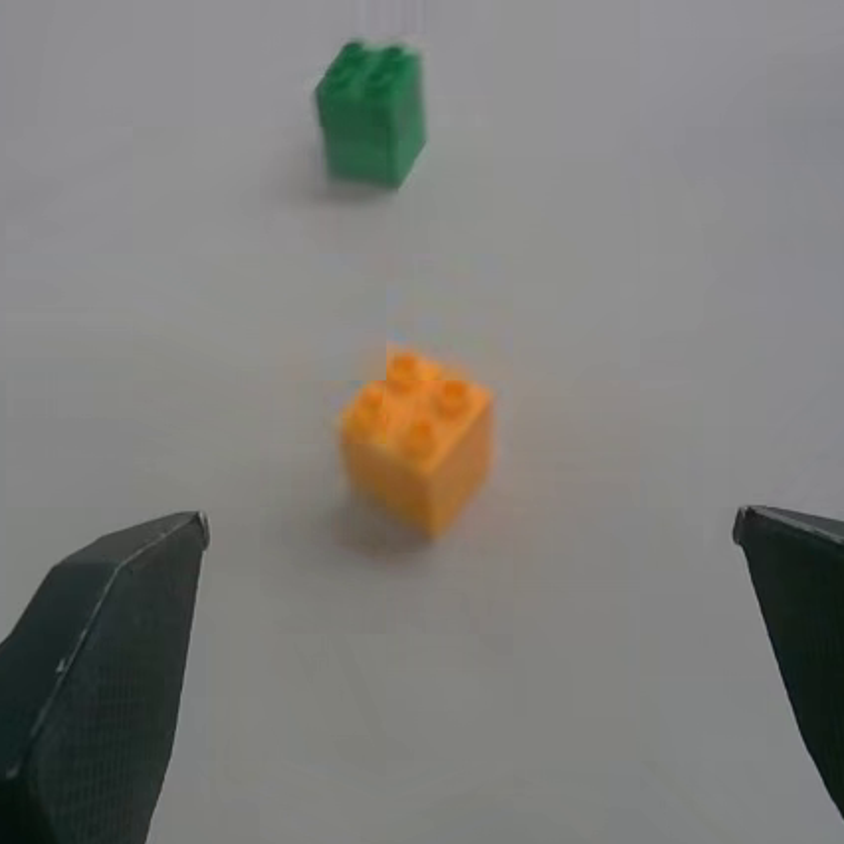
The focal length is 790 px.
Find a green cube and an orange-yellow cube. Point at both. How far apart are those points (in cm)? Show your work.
Green cube: at (373, 111), depth ≈ 26.7 cm
Orange-yellow cube: at (419, 438), depth ≈ 18.8 cm
Difference across the image ≈ 11.7 cm
Depth difference = 26.7 - 18.8 = 7.9 cm
Distance = sqrt(difference across the image^2 + depth difference^2) = sqrt(11.7^2 + 7.9^2) = 14.1 cm
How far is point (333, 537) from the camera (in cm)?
21.8
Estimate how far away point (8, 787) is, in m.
0.055
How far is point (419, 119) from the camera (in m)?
0.289
